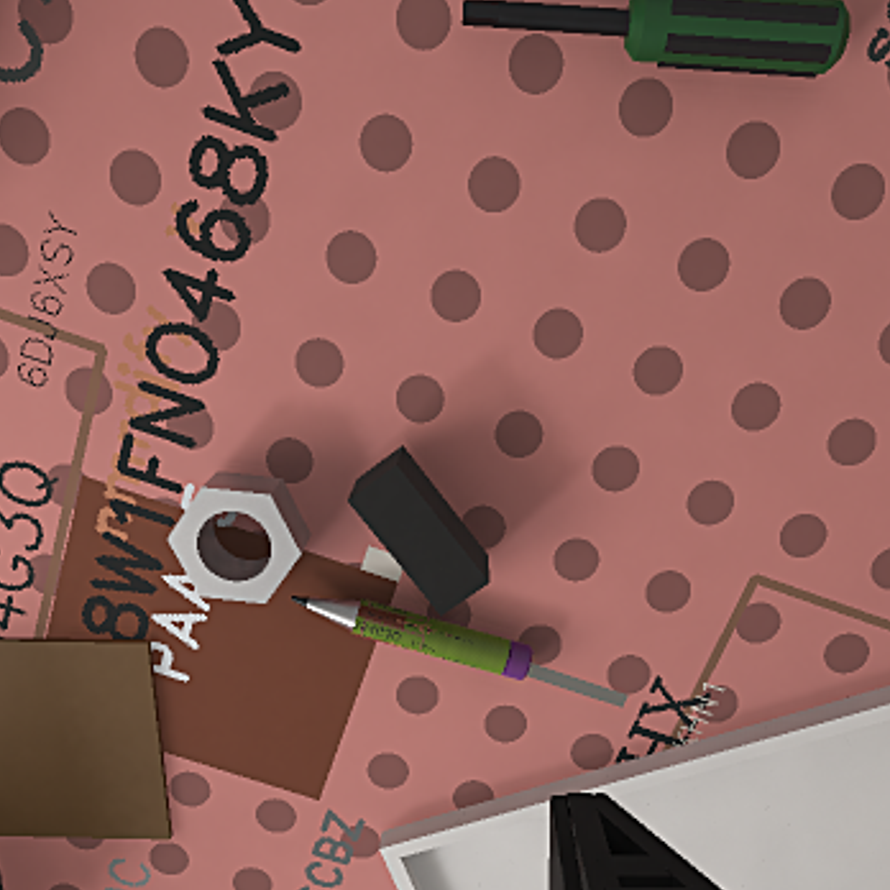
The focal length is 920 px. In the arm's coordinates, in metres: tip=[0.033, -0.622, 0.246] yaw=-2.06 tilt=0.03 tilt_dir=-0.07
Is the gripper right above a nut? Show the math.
Nut: at (223, 566)
Spot straight below the gripper: (390, 472)
Gap right in the image: about -0.060 m
Gap up in the image: about -0.036 m
Image right, in the arm's axes = (cos(yaw), sin(yaw)) = (cos(-2.06), sin(-2.06)) = (-0.470, -0.883)
Image up, in the arm's axes = (-sin(yaw), cos(yaw)) = (0.883, -0.470)
Move = gap right * image right + gap up * image up = -0.060 * (-0.470, -0.883) + (-0.036) * (0.883, -0.470) = (-0.004, 0.070) m
Goal = tip + move = (0.033, -0.622) + (-0.004, 0.070) = (0.029, -0.552) m
Distance to move = sqrt((-0.004)^2 + 0.070^2) = 0.070 m
Lined up (within 0.02 m)? 0.070 >= 0.02, so no
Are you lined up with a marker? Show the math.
Marker: at (425, 635)
Spot straight below the gripper: (390, 472)
Gap right in the image: about 0.008 m
Gap up in the image: about -0.062 m
Image right, in the arm's axes = (cos(yaw), sin(yaw)) = (cos(-2.06), sin(-2.06)) = (-0.470, -0.883)
Image up, in the arm's axes = (-sin(yaw), cos(yaw)) = (0.883, -0.470)
Move = gap right * image right + gap up * image up = 0.008 * (-0.470, -0.883) + (-0.062) * (0.883, -0.470) = (-0.059, 0.022) m
Goal = tip + move = (0.033, -0.622) + (-0.059, 0.022) = (-0.026, -0.600) m
Distance to move = sqrt((-0.059)^2 + 0.022^2) = 0.063 m
Lined up (within 0.02 m)? 0.063 >= 0.02, so no
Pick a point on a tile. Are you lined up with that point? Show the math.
Tile: at (49, 735)
Spot straight below the gripper: (390, 472)
Gap right in the image: about -0.136 m
Gap up in the image: about -0.108 m
Image right, in the arm's axes = (cos(yaw), sin(yaw)) = (cos(-2.06), sin(-2.06)) = (-0.470, -0.883)
Image up, in the arm's axes = (-sin(yaw), cos(yaw)) = (0.883, -0.470)
Move = gap right * image right + gap up * image up = -0.136 * (-0.470, -0.883) + (-0.108) * (0.883, -0.470) = (-0.031, 0.171) m
Goal = tip + move = (0.033, -0.622) + (-0.031, 0.171) = (0.002, -0.451) m
Distance to move = sqrt((-0.031)^2 + 0.171^2) = 0.174 m
Lined up (within 0.02 m)? 0.174 >= 0.02, so no
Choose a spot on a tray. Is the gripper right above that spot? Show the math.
Tray: at (875, 850)
Spot straight below the gripper: (390, 472)
Gap right in the image: about 0.181 m
Gap up in the image: about -0.160 m
Image right, in the arm's axes = (cos(yaw), sin(yaw)) = (cos(-2.06), sin(-2.06)) = (-0.470, -0.883)
Image up, in the arm's axes = (-sin(yaw), cos(yaw)) = (0.883, -0.470)
Move = gap right * image right + gap up * image up = 0.181 * (-0.470, -0.883) + (-0.160) * (0.883, -0.470) = (-0.226, -0.085) m
Goal = tip + move = (0.033, -0.622) + (-0.226, -0.085) = (-0.193, -0.707) m
Distance to move = sqrt((-0.226)^2 + (-0.085)^2) = 0.241 m
Lined up (within 0.02 m)? 0.241 >= 0.02, so no
